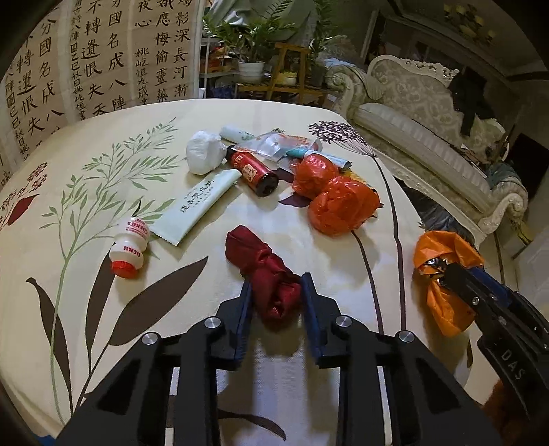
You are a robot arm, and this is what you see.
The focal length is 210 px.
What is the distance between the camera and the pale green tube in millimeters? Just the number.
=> 158
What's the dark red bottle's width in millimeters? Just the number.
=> 23
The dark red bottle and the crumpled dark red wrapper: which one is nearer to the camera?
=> crumpled dark red wrapper
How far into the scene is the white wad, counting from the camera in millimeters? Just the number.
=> 176
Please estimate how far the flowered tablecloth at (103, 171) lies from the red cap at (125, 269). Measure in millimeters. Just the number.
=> 167
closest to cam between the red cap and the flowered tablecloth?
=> red cap
